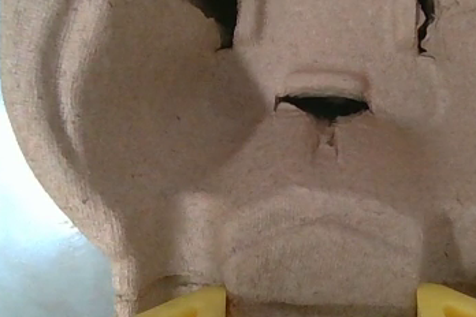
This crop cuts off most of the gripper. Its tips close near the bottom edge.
Up or down, and how much, to bring the fingers in line with the brown pulp cup carrier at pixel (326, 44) in the wrist camera picture? Round it. Answer: Shift 3 cm up to line up.
In the approach direction, what's the distance between the fingertips and the brown pulp cup carrier? Round it. Answer: Something like 6 cm.
